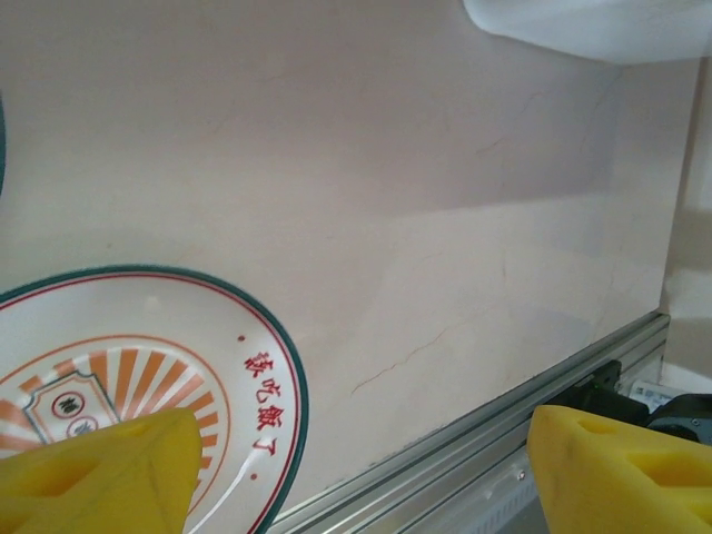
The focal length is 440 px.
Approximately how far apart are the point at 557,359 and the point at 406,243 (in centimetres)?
28.4

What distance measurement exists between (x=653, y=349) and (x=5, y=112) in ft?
2.69

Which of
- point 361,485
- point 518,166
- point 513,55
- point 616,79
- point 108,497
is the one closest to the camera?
point 108,497

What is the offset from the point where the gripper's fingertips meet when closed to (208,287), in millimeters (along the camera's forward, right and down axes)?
(112, -71, -25)

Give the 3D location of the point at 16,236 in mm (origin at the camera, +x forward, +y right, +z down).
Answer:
(158, -124, -11)

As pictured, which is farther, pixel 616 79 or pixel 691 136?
pixel 691 136

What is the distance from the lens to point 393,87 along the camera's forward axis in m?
0.26

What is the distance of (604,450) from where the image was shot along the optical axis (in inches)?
2.75

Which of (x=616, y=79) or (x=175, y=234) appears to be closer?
(x=175, y=234)

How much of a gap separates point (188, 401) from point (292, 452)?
7.0 centimetres

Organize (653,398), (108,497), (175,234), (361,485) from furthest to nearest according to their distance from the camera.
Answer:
(653,398) > (361,485) > (175,234) > (108,497)

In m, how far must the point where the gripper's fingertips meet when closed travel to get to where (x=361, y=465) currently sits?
0.23

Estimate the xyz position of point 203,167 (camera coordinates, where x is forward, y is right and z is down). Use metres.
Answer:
(0.198, -0.070, -0.045)

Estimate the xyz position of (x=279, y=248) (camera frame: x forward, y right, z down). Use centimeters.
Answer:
(23.1, -4.0, -0.9)

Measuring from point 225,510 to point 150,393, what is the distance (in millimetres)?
83

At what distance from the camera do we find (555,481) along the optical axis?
0.272 feet

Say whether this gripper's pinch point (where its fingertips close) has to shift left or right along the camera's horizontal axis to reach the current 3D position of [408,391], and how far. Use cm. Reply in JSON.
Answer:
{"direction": "right", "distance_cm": 3.7}

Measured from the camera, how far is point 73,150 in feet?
0.54

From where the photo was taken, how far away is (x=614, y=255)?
51.9cm

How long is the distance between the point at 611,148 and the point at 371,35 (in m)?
0.34

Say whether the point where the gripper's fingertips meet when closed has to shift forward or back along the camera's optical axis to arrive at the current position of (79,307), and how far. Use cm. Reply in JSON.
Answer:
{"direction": "forward", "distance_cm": 7.9}

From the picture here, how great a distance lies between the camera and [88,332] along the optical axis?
0.581 ft

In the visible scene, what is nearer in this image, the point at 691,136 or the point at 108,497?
the point at 108,497

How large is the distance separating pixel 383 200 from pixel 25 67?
0.592 ft

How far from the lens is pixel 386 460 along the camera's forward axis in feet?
1.04

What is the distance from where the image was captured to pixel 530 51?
1.112 feet

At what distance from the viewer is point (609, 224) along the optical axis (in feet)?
1.61
